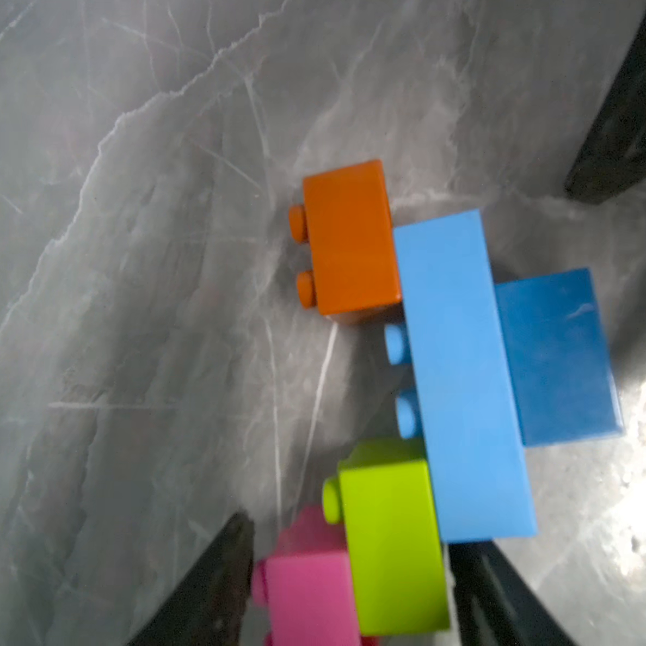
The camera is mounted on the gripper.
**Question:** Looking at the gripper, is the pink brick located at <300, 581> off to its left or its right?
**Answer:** left

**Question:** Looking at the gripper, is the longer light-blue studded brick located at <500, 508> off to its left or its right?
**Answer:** right

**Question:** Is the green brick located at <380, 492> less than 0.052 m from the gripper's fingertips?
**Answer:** yep

